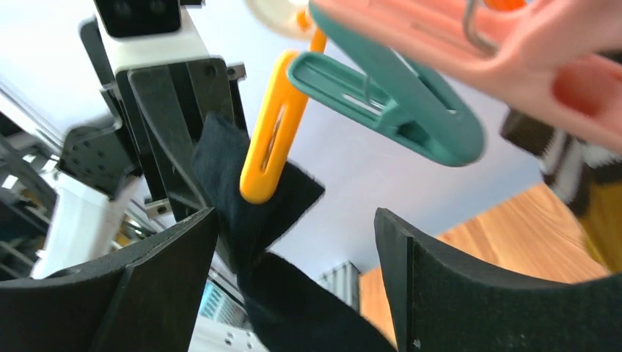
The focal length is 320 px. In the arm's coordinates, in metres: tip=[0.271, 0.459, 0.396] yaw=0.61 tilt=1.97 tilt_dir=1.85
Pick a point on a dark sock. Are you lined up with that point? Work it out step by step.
Dark sock: pixel (249, 212)
Where the gripper would land if it went straight down: below the picture
Error right in the picture ≈ -0.009 m
Error up in the picture ≈ -0.016 m (as if seen from straight overhead; perspective puts the point's pixel above the landing spot)
Picture right, in the arm's axes = (cos(yaw), sin(yaw)) = (cos(0.61), sin(0.61)) = (0.820, 0.573)
Picture up, in the arm's axes = (-sin(yaw), cos(yaw)) = (-0.573, 0.820)
Move = error right · picture right + error up · picture up = -0.009 · (0.820, 0.573) + (-0.016) · (-0.573, 0.820) = (0.002, -0.018) m
New position = tip + move = (0.271, 0.459) + (0.002, -0.018) = (0.273, 0.441) m
Distance to move = √(0.002² + (-0.018)²) = 0.018 m
Lined up (within 0.02 m)? 0.018 < 0.02, so yes
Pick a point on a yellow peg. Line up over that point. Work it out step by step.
Yellow peg: pixel (268, 139)
Where the gripper would land if it went straight down: below the picture
Error right in the picture ≈ 0.020 m
Error up in the picture ≈ -0.022 m (as if seen from straight overhead; perspective puts the point's pixel above the landing spot)
Picture right, in the arm's axes = (cos(yaw), sin(yaw)) = (cos(0.61), sin(0.61)) = (0.820, 0.573)
Picture up, in the arm's axes = (-sin(yaw), cos(yaw)) = (-0.573, 0.820)
Move = error right · picture right + error up · picture up = 0.020 · (0.820, 0.573) + (-0.022) · (-0.573, 0.820) = (0.029, -0.007) m
New position = tip + move = (0.271, 0.459) + (0.029, -0.007) = (0.300, 0.452) m
Distance to move = √(0.029² + (-0.007)²) = 0.030 m
Lined up before moving (within 0.02 m)? 0.030 ≥ 0.02, so no
